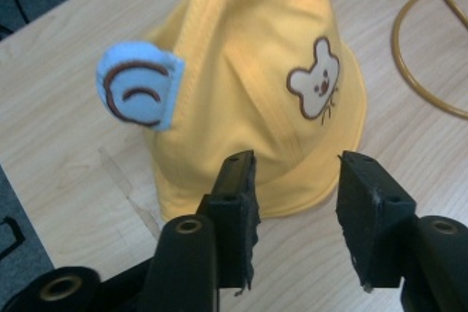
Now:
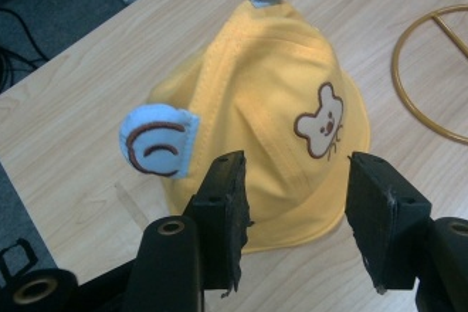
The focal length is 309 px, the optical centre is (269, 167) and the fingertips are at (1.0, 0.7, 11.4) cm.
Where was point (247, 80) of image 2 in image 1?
[238, 29]
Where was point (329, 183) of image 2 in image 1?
[322, 151]
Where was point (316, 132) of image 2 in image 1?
[310, 90]
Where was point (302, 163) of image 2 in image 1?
[294, 123]
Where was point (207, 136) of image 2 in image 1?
[193, 84]
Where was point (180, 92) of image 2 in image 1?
[165, 35]
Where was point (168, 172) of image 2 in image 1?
[149, 121]
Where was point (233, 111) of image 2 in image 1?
[221, 61]
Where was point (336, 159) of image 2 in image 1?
[330, 125]
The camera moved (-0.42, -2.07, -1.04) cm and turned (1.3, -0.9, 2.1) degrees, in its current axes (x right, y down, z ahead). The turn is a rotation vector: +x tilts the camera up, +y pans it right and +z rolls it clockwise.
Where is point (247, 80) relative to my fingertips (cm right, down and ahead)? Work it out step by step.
Same point in image 1: (238, 29)
Lens distortion: small
Corrected for the turn = (238, 29) rotated by (-1.3, 0.9, -2.1) degrees = (238, 39)
Shift in y = 39 - 80 = -41 px
Pixels from centre = 39 - 167 = -128 px
Depth = (focal length * move down - pixels from centre * move ahead) / shift = (309 * (-2.07) - (-128) * (-1.04)) / (-41) = (-639.63 - 133.12) / (-41) = -772.75 / (-41) = 18.8 cm
Right of the camera = (x - centre x) * depth / focal length = (247 - 269) * 18.8 / 309 = -1.3 cm
Down from the camera = (y - centre y) * depth / focal length = (80 - 167) * 18.8 / 309 = -5.3 cm
Offset = (right, down, depth) - fingertips = (-1.3, -5.3, 18.8) - (1.0, 0.7, 11.4) = (-2.3, -6.0, 7.4) cm
If I closed now, would that point be between the fingertips? no
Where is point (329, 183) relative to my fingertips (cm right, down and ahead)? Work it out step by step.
Same point in image 1: (322, 151)
Lens distortion: small
Corrected for the turn = (322, 151) rotated by (-1.3, 0.9, -2.1) degrees = (326, 156)
Shift in y = 156 - 183 = -27 px
Pixels from centre = 156 - 167 = -11 px
Depth = (focal length * move down - pixels from centre * move ahead) / shift = (309 * (-2.07) - (-11) * (-1.04)) / (-27) = (-639.63 - 11.44) / (-27) = -651.07 / (-27) = 24.1 cm
Right of the camera = (x - centre x) * depth / focal length = (329 - 269) * 24.1 / 309 = 4.7 cm
Down from the camera = (y - centre y) * depth / focal length = (183 - 167) * 24.1 / 309 = 1.2 cm
Offset = (right, down, depth) - fingertips = (4.7, 1.2, 24.1) - (1.0, 0.7, 11.4) = (3.7, 0.5, 12.7) cm
If I closed now, would that point be between the fingertips? no
